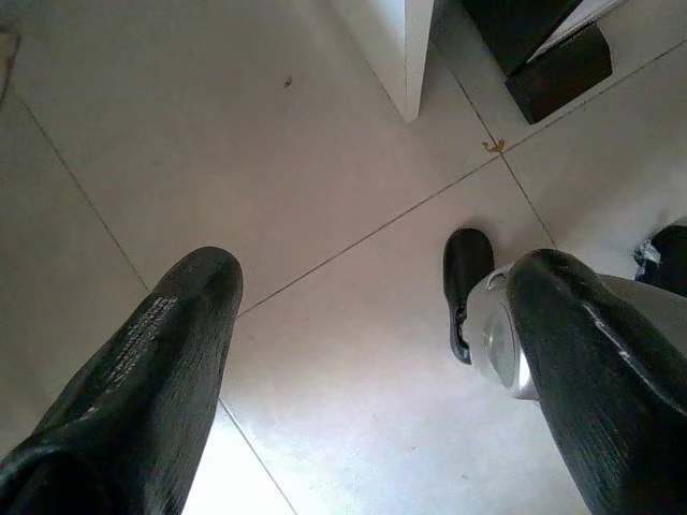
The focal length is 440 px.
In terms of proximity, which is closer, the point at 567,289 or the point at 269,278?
the point at 567,289

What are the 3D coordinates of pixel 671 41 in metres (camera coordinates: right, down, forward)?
(0.414, -0.273, 0.558)

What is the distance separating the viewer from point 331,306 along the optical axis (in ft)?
2.174

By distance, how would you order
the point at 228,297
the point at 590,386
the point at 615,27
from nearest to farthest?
1. the point at 590,386
2. the point at 228,297
3. the point at 615,27

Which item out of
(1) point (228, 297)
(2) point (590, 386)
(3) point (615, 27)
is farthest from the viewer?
(3) point (615, 27)

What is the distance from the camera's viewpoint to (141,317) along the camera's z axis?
7.1 centimetres

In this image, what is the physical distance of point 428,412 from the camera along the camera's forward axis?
2.186 feet

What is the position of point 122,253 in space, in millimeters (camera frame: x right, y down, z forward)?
(-357, -2, 697)

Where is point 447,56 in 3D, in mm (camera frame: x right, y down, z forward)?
(136, -270, 593)

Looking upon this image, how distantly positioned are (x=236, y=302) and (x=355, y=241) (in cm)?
54.5

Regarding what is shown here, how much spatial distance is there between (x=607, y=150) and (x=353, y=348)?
1.475ft

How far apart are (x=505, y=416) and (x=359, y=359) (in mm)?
233

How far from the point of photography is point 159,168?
664mm

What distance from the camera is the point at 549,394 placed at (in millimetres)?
87

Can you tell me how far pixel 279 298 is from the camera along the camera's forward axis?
0.672 meters

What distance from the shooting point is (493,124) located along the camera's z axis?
0.600 metres

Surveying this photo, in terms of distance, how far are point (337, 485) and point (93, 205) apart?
59.4 centimetres

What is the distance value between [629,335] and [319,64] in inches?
24.45

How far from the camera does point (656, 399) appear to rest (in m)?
0.059

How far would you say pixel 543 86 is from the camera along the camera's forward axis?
0.560m

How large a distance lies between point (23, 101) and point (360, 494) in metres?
0.819

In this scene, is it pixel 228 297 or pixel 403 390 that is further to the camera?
pixel 403 390

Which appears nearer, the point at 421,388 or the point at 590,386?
the point at 590,386
